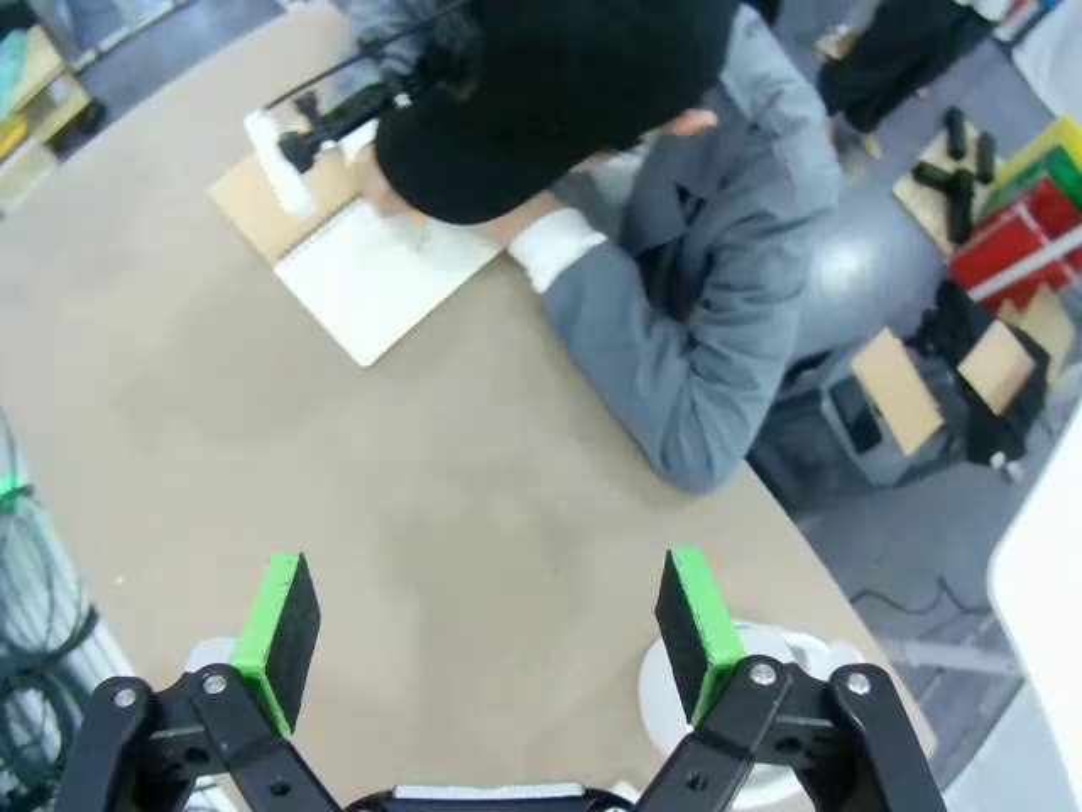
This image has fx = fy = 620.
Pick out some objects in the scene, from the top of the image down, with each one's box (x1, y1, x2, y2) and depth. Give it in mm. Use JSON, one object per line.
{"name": "black cap", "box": [375, 0, 739, 225], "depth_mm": 348}
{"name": "open spiral notebook", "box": [211, 152, 499, 367], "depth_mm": 563}
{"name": "red box", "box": [950, 178, 1082, 313], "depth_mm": 1440}
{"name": "cardboard box", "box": [1018, 286, 1077, 387], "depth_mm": 1398}
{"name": "cardboard box", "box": [959, 321, 1036, 416], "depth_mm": 1123}
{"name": "cardboard box", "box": [852, 330, 943, 457], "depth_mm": 1140}

